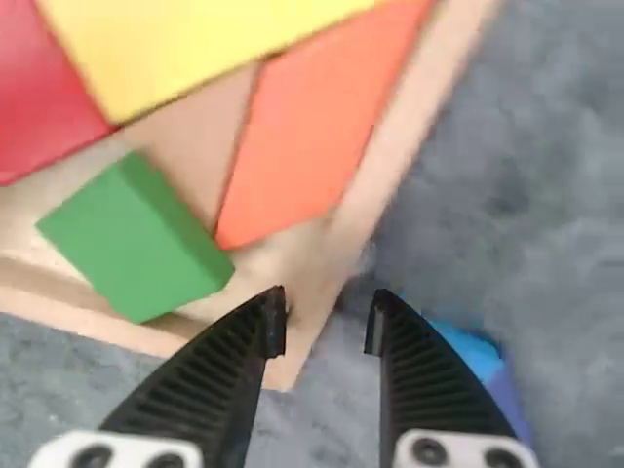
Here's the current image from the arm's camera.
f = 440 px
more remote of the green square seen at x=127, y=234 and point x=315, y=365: Point x=315, y=365
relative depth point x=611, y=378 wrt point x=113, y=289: 0.9 inches
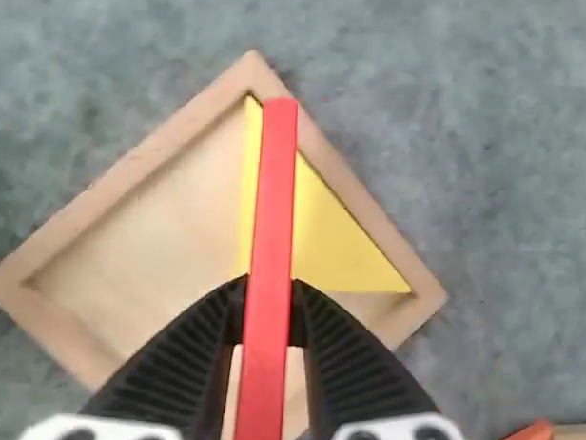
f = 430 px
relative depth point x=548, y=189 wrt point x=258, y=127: 1.2 inches
